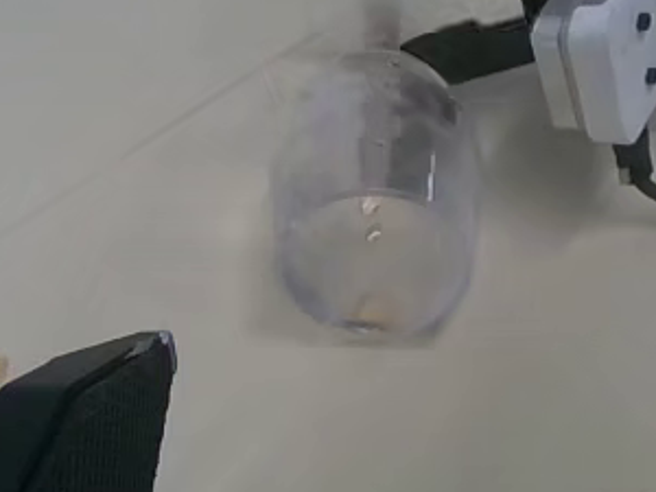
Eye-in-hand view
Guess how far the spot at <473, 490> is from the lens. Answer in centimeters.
22.8 cm
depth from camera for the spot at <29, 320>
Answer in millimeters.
276 mm
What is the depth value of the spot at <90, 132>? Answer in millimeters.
352 mm
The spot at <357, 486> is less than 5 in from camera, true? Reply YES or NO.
NO
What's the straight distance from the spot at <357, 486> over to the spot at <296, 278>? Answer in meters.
0.064 m
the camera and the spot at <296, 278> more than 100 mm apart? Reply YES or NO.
YES
